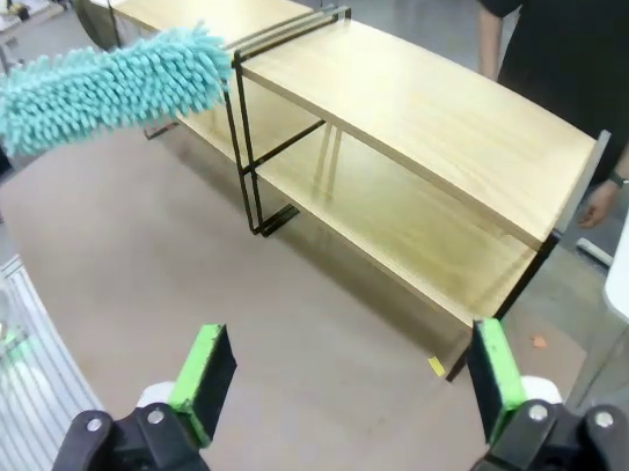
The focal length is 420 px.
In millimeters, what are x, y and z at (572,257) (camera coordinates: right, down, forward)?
(1081, 97, 1526)

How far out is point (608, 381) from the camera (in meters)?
1.19

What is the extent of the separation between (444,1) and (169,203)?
11.512 ft

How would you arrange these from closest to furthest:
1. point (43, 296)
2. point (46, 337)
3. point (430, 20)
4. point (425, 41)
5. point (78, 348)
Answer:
point (78, 348), point (43, 296), point (46, 337), point (425, 41), point (430, 20)

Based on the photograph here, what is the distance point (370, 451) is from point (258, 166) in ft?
1.47

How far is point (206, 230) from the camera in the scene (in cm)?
75.6

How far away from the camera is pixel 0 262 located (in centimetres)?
160.0

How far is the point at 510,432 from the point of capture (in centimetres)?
7.9

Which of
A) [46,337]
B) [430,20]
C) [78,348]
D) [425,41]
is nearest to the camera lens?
[78,348]

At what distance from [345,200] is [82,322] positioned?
1.604 ft

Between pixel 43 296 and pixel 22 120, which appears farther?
pixel 43 296

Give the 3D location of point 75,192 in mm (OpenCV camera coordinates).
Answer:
(-528, -92, 820)

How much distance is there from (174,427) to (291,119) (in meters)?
0.66

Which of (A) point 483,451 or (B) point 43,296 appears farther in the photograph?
(B) point 43,296

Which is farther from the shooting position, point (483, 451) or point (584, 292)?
point (584, 292)

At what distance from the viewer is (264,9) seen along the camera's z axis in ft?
1.92

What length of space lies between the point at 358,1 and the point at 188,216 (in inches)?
123.36

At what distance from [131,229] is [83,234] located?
10.8cm

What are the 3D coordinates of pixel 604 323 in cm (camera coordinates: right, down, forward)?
(112.2, 35.0, 133.3)

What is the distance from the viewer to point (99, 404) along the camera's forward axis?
0.67 meters

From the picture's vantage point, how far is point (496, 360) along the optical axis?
0.11 metres

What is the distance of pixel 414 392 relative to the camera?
1.870ft

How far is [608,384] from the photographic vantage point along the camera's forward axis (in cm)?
117.8
